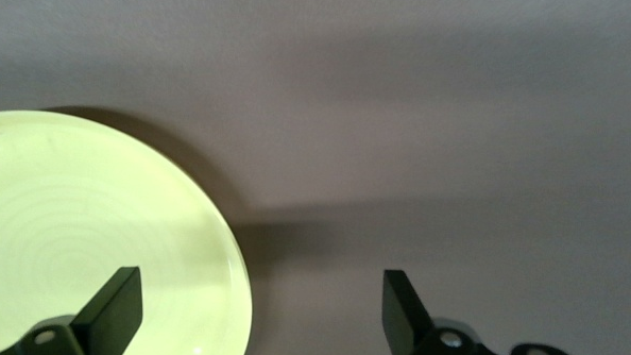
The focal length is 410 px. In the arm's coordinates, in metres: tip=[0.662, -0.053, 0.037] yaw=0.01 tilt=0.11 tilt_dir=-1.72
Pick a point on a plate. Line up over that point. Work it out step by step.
Plate: pixel (69, 224)
Going straight down, the gripper lands at: (271, 237)
Gap right in the picture ≈ -0.095 m
Gap up in the picture ≈ 0.009 m
Picture right, in the arm's axes = (cos(yaw), sin(yaw)) = (cos(0.01), sin(0.01)) = (1.000, 0.010)
Picture up, in the arm's axes = (-sin(yaw), cos(yaw)) = (-0.010, 1.000)
Move = gap right × picture right + gap up × picture up = -0.095 × (1.000, 0.010) + 0.009 × (-0.010, 1.000) = (-0.095, 0.008) m
Goal = tip + move = (0.662, -0.053) + (-0.095, 0.008) = (0.567, -0.045) m
Distance to move = √((-0.095)² + 0.008²) = 0.095 m
Lined up before the move (within 0.02 m)? 0.095 ≥ 0.02, so no
